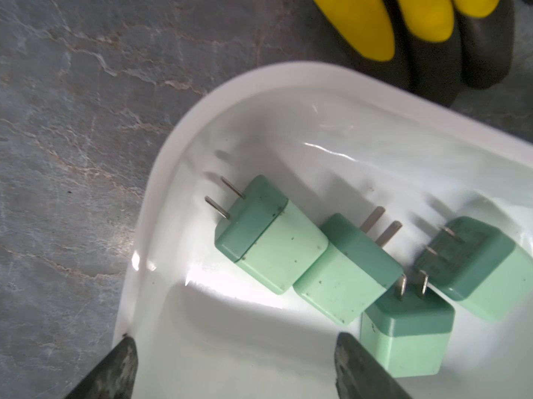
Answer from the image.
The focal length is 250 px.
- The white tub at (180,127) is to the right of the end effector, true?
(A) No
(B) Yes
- A
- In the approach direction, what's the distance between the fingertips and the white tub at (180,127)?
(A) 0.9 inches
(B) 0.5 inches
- B
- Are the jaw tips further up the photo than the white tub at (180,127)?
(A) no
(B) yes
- A
